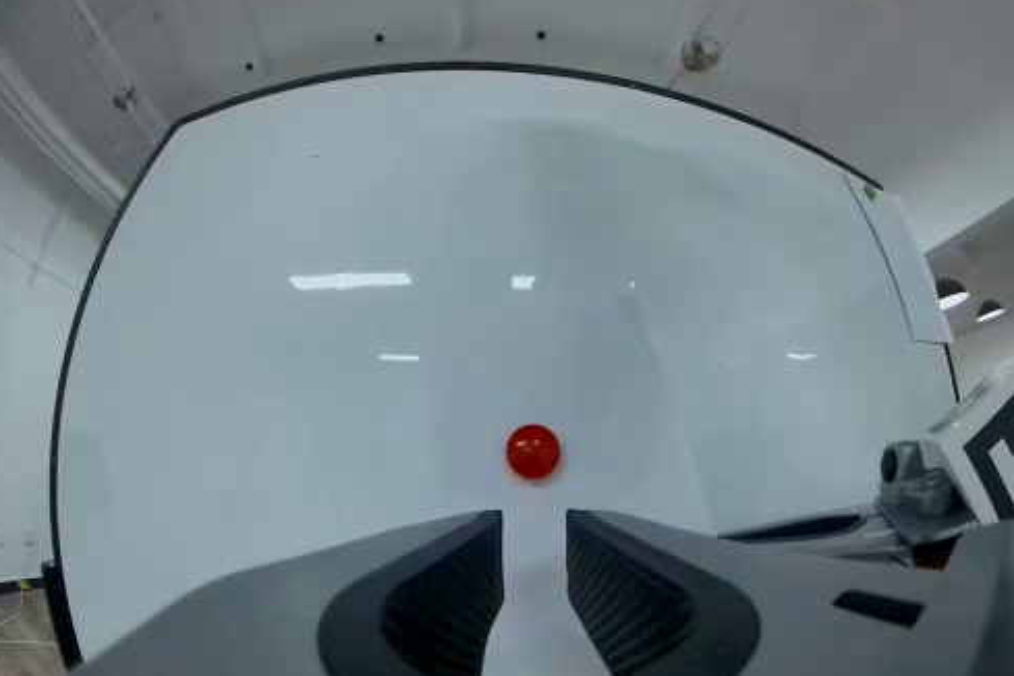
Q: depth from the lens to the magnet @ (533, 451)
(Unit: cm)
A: 16.6 cm.
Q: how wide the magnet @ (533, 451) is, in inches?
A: 1.2 in.
